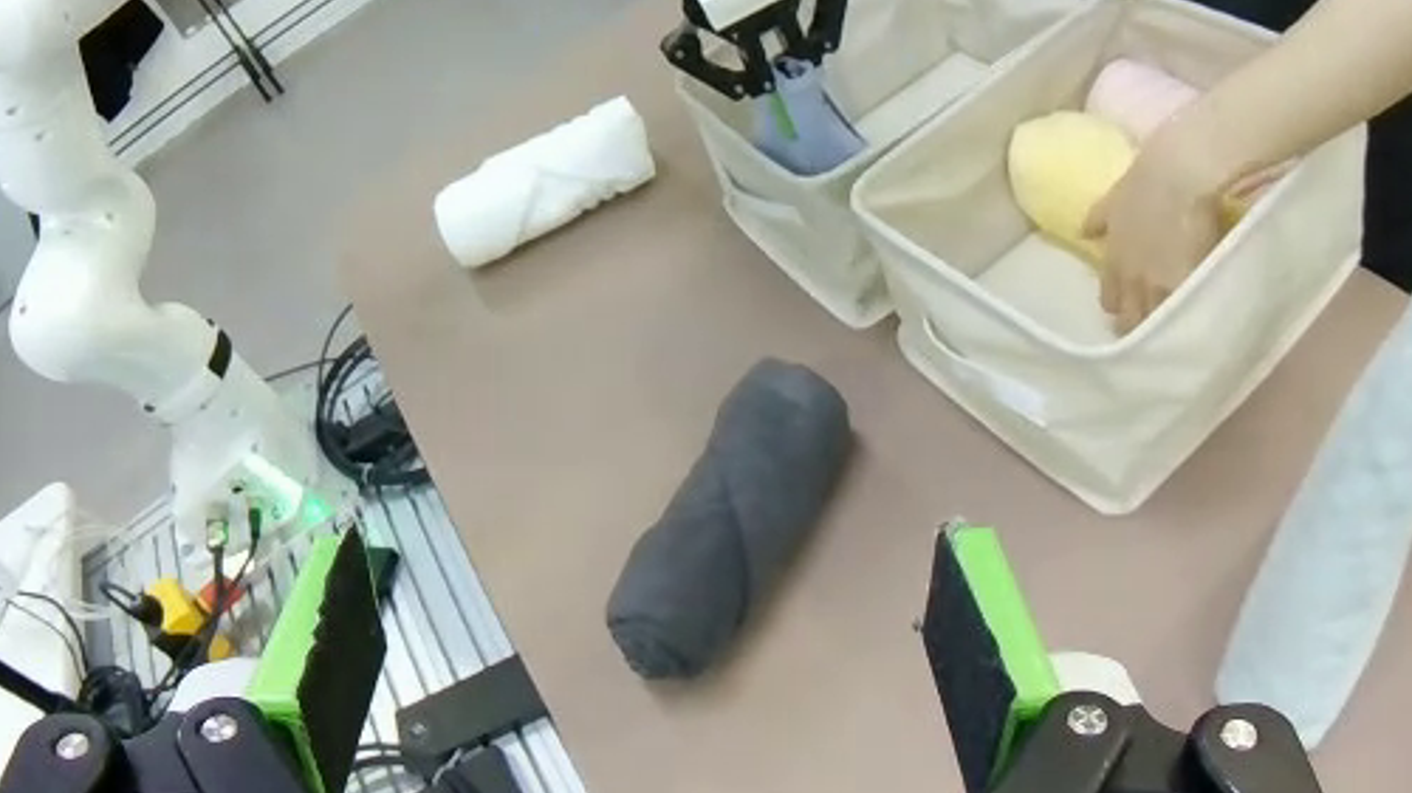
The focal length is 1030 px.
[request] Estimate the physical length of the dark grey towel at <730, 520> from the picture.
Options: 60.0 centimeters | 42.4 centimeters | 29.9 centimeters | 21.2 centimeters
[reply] 21.2 centimeters
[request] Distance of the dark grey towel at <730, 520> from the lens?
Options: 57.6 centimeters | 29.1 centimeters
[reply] 57.6 centimeters
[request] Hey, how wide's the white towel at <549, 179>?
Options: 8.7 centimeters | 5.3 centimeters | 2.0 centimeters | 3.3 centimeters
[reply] 8.7 centimeters
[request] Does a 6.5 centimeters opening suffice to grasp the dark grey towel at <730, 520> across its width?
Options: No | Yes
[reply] No
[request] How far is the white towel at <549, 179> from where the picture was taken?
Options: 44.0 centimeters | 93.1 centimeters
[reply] 93.1 centimeters
